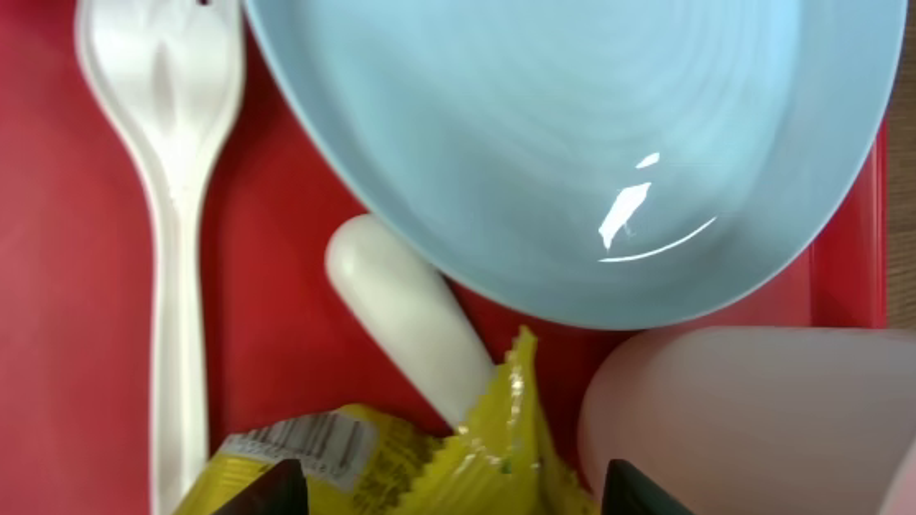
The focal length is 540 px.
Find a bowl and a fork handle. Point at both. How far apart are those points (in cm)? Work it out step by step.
Bowl: at (602, 148), depth ≈ 14.6 cm
Fork handle: at (180, 369), depth ≈ 11.0 cm
Difference across the image ≈ 11.2 cm
Depth difference = 14.6 - 11.0 = 3.6 cm
Total distance = sqrt(difference across the image^2 + depth difference^2) = sqrt(11.2^2 + 3.6^2) = 11.8 cm
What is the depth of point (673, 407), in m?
0.114
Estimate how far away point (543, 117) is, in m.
0.139
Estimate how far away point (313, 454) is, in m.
0.118
